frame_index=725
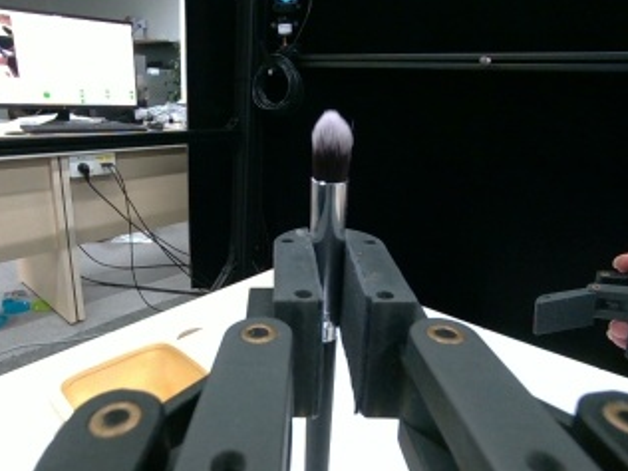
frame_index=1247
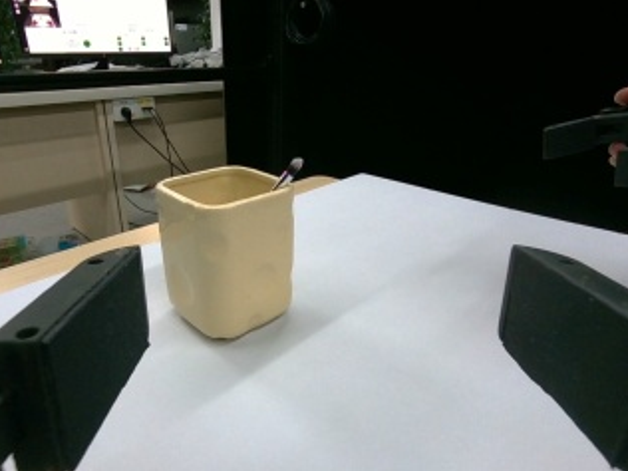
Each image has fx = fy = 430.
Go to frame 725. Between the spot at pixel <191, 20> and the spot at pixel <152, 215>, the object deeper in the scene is the spot at pixel <152, 215>.
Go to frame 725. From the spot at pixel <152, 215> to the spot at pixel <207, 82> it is 68 cm.
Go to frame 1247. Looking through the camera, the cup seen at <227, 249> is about 28 cm away.
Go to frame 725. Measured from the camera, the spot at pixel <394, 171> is 124 cm away.
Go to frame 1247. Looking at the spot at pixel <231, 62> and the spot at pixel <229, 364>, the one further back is the spot at pixel <231, 62>.
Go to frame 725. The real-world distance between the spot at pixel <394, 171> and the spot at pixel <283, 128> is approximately 41 cm.
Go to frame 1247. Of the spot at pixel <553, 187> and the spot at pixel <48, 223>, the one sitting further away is the spot at pixel <48, 223>.
